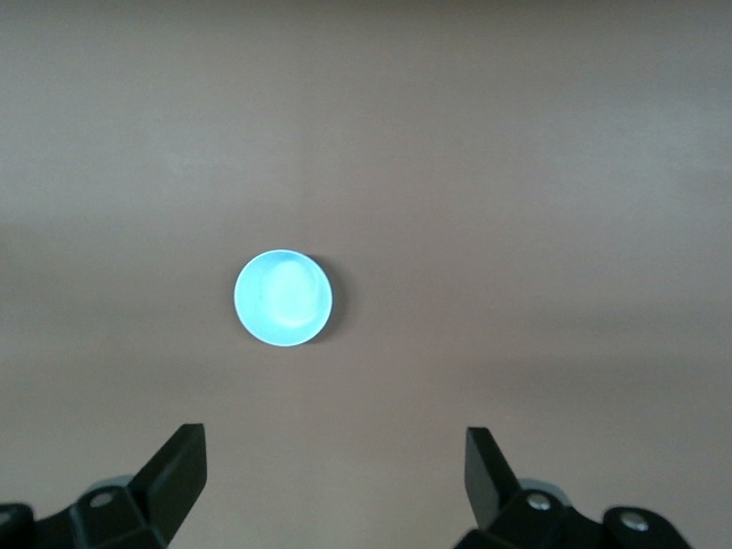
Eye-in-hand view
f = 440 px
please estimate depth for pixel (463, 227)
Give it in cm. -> Somewhere near 55.2 centimetres.
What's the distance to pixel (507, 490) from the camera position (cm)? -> I'd say 11.4 centimetres.
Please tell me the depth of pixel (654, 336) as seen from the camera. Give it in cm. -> About 55.3 centimetres.
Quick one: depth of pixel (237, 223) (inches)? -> 22.5 inches.
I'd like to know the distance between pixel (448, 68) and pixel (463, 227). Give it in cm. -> 19.1 centimetres or so.
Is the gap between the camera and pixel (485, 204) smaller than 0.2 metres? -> no
